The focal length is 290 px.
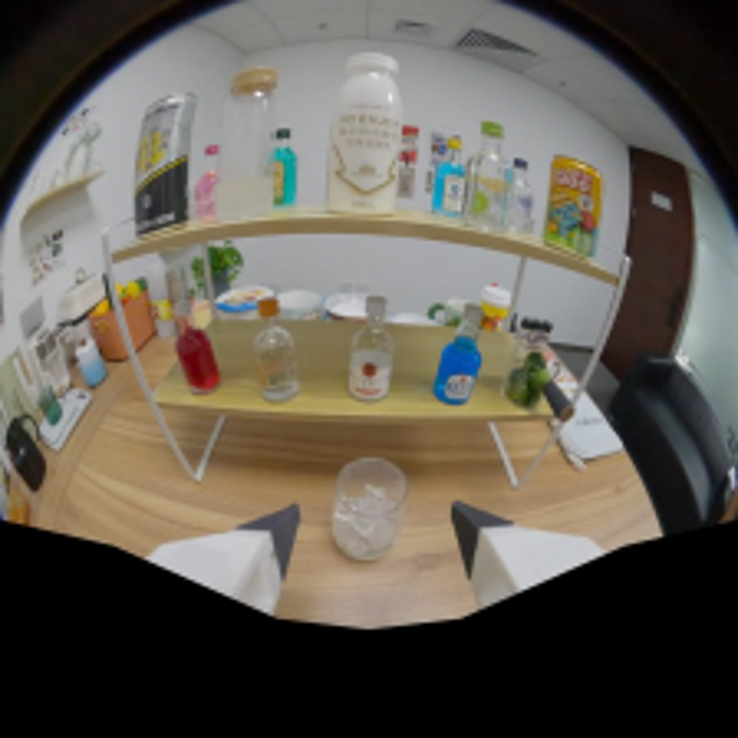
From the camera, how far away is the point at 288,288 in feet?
6.752

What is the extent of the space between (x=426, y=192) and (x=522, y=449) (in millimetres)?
1833

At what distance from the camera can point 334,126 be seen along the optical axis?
0.144m

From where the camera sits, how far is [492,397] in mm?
296

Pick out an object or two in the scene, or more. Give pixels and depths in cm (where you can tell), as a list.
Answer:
- big white jug (364, 133): 14.1 cm
- black-and-yellow box (163, 163)
- clear bottle (275, 357)
- dark chair (680, 436)
- clear glass (367, 505)
- dark green bottle (528, 377): 26.7 cm

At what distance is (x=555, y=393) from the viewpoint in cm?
23.4

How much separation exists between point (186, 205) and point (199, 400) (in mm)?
193

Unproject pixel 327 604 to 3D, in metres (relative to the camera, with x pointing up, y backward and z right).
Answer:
(-0.255, -0.233, -0.045)

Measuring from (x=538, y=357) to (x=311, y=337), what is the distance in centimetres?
28.0

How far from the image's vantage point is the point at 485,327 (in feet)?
2.312

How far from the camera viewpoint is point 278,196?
0.257 metres

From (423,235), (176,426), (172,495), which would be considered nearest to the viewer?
(423,235)

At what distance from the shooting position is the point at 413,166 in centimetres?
155.0

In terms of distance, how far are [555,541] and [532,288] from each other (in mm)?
2502

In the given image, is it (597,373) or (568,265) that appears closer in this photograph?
(568,265)

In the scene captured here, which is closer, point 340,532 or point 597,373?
point 340,532

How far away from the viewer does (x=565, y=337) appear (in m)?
2.342

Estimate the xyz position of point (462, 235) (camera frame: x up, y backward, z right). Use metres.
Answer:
(0.091, -0.171, 0.063)
